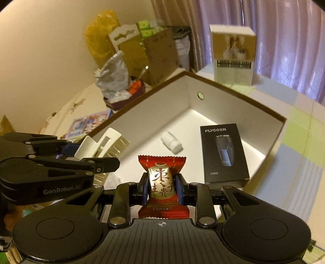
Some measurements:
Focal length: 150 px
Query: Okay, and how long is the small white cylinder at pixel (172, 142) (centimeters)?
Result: 5.5 centimetres
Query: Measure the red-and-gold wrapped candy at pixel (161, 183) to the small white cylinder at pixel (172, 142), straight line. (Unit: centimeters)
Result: 19.6 centimetres
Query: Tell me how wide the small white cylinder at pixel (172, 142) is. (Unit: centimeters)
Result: 2.8 centimetres
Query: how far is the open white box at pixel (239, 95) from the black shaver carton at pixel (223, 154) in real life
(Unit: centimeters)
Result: 10.6 centimetres
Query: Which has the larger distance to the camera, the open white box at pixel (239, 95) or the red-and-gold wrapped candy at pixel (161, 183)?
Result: the open white box
